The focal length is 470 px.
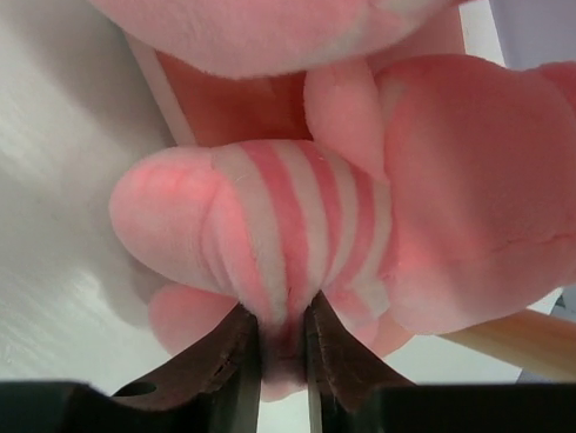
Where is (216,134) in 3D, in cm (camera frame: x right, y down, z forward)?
(-2.5, -2.9, 16.6)

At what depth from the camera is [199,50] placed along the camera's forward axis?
9.7cm

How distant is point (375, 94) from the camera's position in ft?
0.519

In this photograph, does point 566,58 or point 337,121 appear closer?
point 337,121

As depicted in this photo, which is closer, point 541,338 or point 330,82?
point 330,82

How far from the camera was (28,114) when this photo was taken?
6.11 inches

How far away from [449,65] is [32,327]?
0.565ft

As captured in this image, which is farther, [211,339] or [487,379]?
[487,379]

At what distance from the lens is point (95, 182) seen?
6.80 inches

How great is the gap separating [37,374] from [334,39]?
157 millimetres

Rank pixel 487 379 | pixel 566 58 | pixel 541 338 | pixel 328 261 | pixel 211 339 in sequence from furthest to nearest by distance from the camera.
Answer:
pixel 487 379, pixel 566 58, pixel 541 338, pixel 328 261, pixel 211 339

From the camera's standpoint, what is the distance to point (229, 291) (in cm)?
13.0

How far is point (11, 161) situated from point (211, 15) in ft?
0.335

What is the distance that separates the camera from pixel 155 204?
0.442 feet

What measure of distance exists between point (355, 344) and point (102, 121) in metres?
0.127

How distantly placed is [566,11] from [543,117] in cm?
21.4

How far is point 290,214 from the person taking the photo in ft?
0.419

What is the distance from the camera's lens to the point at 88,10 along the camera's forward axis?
0.533ft

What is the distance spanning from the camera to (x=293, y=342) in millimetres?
126

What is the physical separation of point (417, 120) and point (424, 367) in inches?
10.51

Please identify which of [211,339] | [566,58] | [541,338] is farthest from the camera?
[566,58]

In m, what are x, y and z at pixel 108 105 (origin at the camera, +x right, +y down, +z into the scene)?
(-0.065, -0.040, 0.172)

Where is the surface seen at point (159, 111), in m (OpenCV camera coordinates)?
(-0.050, -0.041, 0.184)
